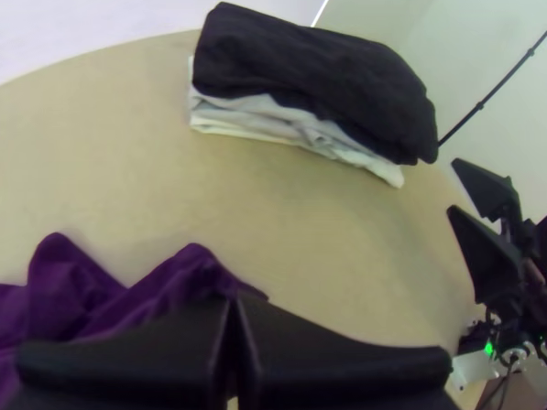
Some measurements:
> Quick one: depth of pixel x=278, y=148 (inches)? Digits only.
15.7
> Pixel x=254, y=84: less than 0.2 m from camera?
nope
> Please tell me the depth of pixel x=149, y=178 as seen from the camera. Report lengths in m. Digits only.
0.307
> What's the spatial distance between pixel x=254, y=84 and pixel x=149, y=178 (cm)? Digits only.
15.0
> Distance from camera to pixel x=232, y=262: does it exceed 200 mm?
yep
